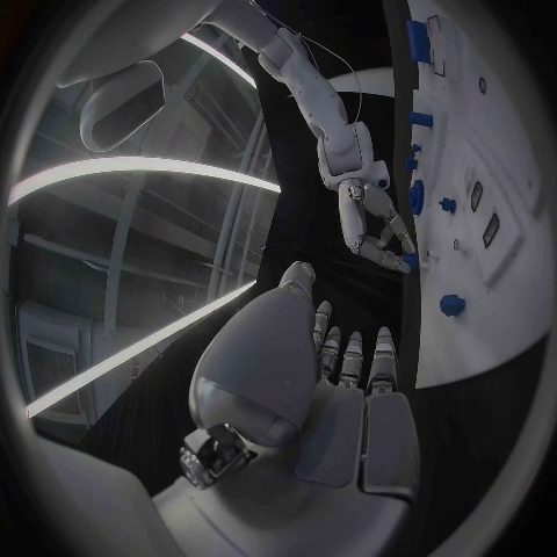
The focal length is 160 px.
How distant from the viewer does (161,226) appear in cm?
165.9

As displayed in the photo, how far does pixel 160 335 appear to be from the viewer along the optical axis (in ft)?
3.923

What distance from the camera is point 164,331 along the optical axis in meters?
1.222
